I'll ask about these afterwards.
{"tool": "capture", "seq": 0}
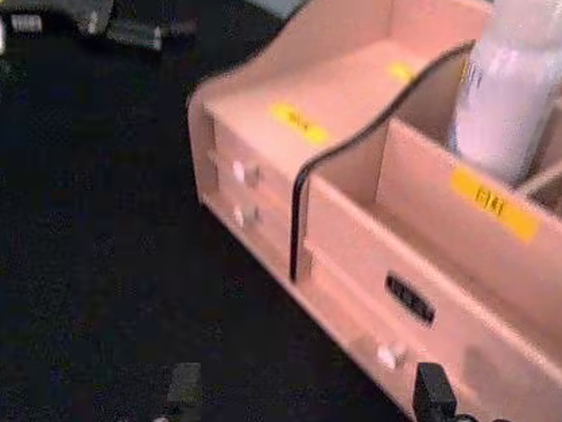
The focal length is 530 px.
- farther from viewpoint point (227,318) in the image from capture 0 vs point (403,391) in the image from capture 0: Point (227,318) in the image from capture 0
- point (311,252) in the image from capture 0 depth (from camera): 31 centimetres
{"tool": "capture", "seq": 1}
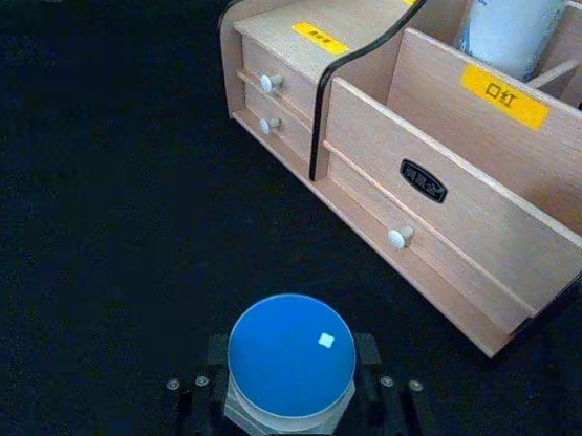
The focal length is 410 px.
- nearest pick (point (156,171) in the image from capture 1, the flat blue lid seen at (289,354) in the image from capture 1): The flat blue lid seen at (289,354) in the image from capture 1
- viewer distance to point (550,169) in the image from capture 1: 22 centimetres
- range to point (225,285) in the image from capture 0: 34 centimetres
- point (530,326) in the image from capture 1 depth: 19 centimetres
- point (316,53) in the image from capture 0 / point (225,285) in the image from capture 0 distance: 18 centimetres
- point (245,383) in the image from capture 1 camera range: 15 centimetres
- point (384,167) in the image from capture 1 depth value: 24 centimetres
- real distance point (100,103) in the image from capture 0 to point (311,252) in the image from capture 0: 30 centimetres
